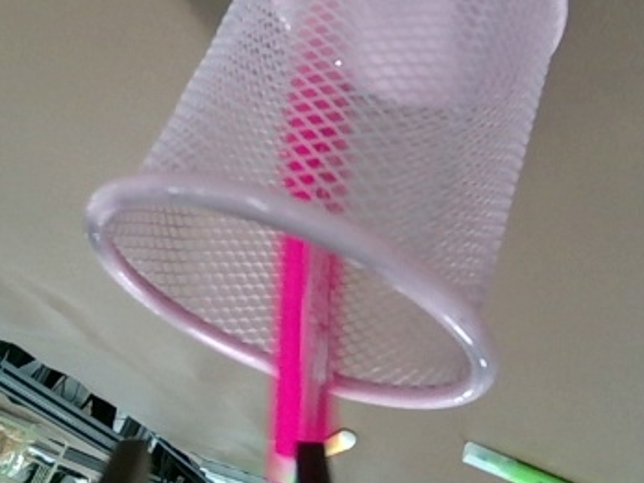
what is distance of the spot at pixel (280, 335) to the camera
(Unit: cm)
approximately 16.7 cm
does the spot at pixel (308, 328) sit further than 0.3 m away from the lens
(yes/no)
no
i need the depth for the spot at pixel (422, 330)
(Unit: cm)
approximately 16.7 cm
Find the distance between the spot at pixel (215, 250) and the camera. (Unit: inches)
approximately 7.3 in
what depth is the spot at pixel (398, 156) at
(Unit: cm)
approximately 12.5 cm
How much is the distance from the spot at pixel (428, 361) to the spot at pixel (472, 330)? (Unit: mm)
approximately 47 mm
